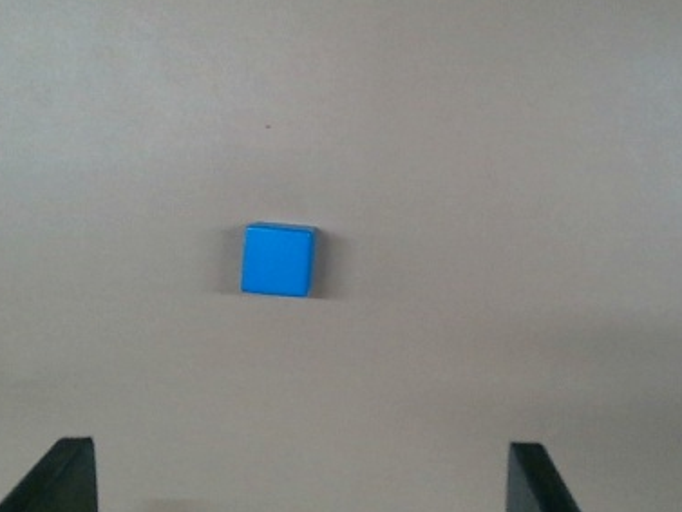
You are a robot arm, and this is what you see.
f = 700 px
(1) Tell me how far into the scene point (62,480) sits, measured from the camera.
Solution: approx. 13.7 centimetres
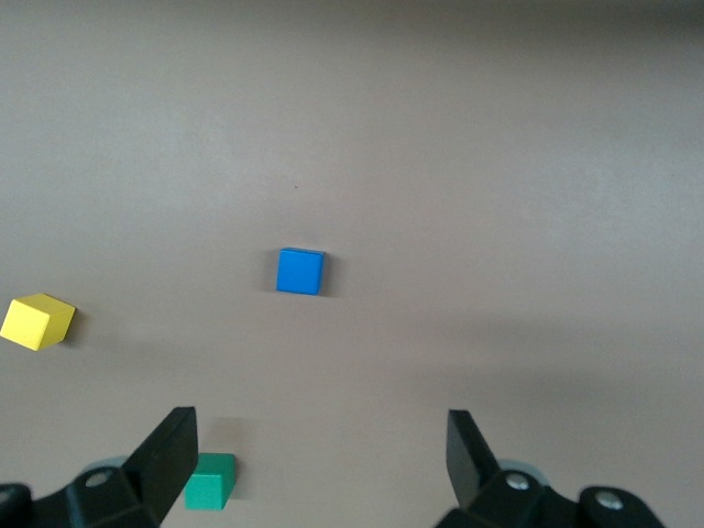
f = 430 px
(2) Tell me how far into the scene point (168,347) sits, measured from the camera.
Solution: approx. 56.3 centimetres
